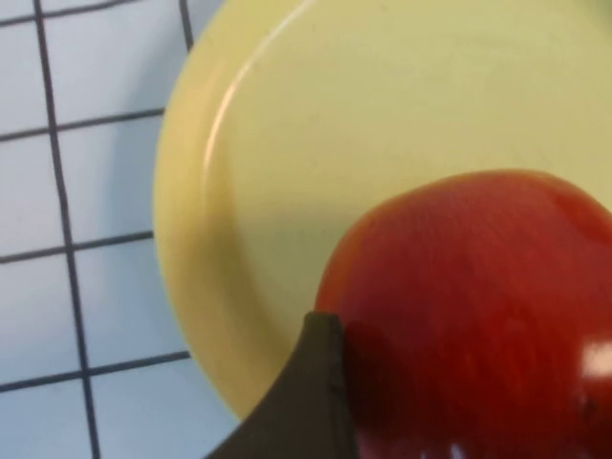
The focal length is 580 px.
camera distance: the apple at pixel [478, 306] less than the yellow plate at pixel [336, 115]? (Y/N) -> Y
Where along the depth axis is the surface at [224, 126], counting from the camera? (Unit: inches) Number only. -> 8.0
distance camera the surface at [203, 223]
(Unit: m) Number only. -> 0.198
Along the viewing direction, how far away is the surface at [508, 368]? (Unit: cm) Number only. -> 8.6
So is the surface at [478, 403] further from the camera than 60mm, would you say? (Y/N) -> Y
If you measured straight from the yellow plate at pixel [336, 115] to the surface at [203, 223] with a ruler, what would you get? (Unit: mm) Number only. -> 59
